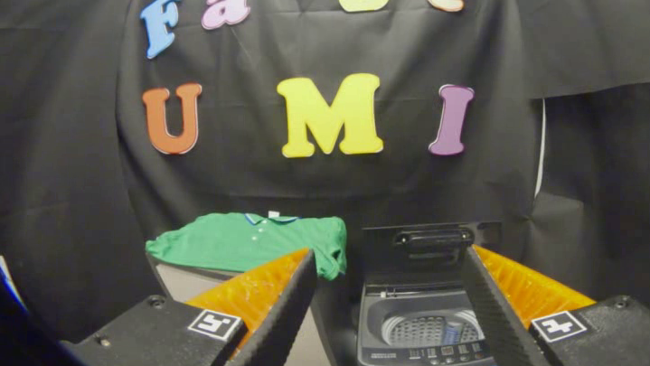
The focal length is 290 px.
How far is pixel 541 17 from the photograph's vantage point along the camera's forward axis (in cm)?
59.4

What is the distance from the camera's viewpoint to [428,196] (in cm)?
103.8

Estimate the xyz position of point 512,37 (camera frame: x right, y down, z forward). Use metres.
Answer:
(0.658, -0.599, 0.764)

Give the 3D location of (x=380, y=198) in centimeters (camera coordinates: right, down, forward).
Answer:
(19.8, 6.6, 104.9)

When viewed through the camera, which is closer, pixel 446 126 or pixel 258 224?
pixel 258 224

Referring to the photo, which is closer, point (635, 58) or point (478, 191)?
point (635, 58)

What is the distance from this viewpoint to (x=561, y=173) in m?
0.750

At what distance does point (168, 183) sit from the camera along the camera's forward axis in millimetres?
1103

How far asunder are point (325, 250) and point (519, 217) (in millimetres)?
781

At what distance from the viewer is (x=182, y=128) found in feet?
3.363

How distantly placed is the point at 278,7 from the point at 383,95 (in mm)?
539

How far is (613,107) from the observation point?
0.451 metres

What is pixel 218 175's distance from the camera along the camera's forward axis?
106.7 cm

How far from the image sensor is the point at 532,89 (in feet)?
2.515

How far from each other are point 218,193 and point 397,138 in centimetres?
72.0

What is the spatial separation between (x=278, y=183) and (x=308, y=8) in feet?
2.375

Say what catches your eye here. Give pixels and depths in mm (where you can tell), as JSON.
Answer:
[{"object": "grey cabinet", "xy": [312, 361]}, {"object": "black cloth wall", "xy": [623, 36], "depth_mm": 297}]

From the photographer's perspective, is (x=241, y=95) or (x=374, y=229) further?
(x=241, y=95)
